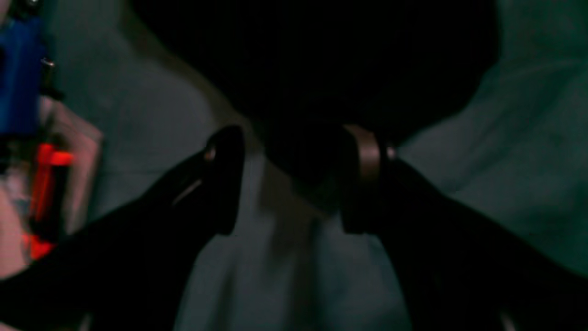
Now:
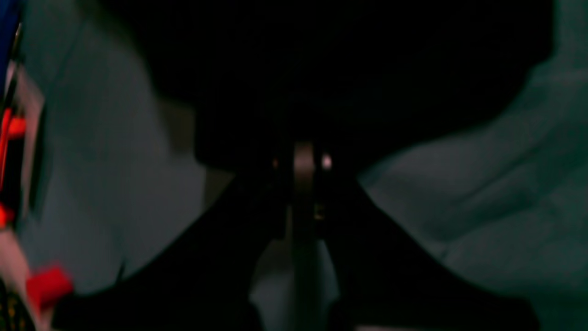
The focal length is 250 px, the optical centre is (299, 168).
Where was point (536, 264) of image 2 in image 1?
[513, 196]
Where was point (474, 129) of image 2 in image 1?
[459, 116]
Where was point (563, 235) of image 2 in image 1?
[525, 174]
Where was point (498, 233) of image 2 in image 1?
[486, 180]
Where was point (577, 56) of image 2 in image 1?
[510, 67]
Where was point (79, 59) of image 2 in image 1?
[142, 97]
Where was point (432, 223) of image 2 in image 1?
[442, 181]
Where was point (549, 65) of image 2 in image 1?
[496, 73]
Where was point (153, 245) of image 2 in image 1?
[214, 244]
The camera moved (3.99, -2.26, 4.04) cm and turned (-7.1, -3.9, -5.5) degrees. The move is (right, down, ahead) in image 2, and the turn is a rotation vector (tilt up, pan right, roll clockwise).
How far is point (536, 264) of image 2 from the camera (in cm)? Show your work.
Match in image 1: (513, 196)
Lens distortion: small
Corrected for the turn = (513, 196) rotated by (7.1, 3.9, 5.5) degrees = (539, 188)
Shift in y = 188 − 264 = -76 px
Pixels from centre = 188 − 168 = 20 px
Depth = (focal length × move down − pixels from centre × move ahead) ÷ shift = (250 × (-2.26) − 20 × 4.04) ÷ (-76) = (-565 − 80.8) ÷ (-76) = -645.8 ÷ (-76) = 8.5 cm
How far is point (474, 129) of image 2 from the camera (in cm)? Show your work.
Match in image 1: (459, 116)
Lens distortion: small
Corrected for the turn = (459, 116) rotated by (7.1, 3.9, 5.5) degrees = (496, 97)
Shift in y = 97 − 129 = -32 px
Pixels from centre = 97 − 168 = -71 px
Depth = (focal length × move down − pixels from centre × move ahead) ÷ shift = (250 × (-2.26) − (-71) × 4.04) ÷ (-32) = (-565 − (-286.84)) ÷ (-32) = -278.16 ÷ (-32) = 8.7 cm
